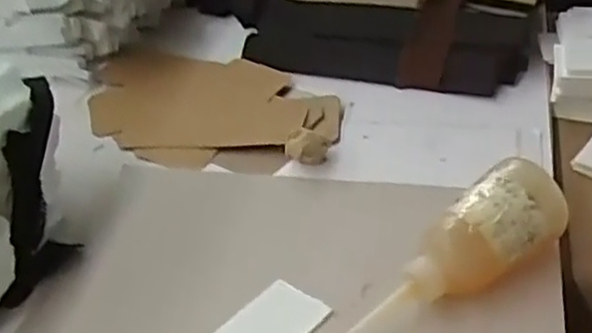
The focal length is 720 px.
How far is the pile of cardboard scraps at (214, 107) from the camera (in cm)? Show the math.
Edges: (88, 99), (340, 131)
True span ≈ 23.7 cm
Span in pixels = √((340 - 88)² + (131 - 99)²) = 254 px
Distance from the camera = focal length · true span / span in pixels = 720 · 23.7 / 254 = 67.2 cm
